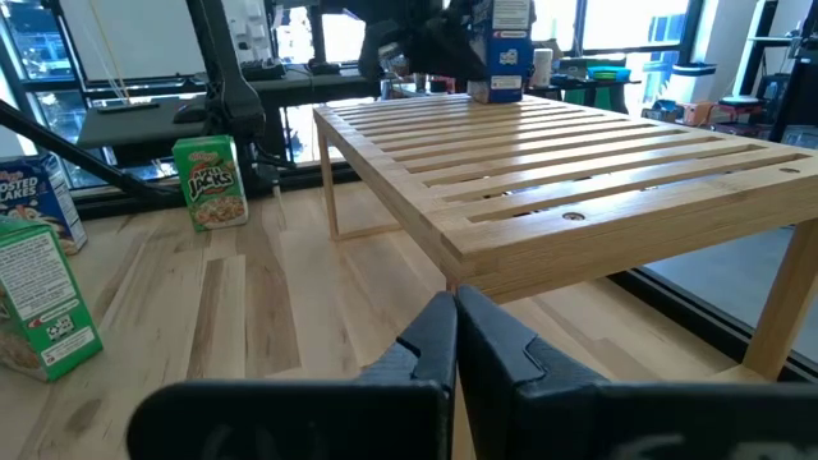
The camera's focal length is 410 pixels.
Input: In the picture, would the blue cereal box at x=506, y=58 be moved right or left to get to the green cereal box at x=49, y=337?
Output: left
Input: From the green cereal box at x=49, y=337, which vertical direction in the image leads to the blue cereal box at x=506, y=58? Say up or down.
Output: up
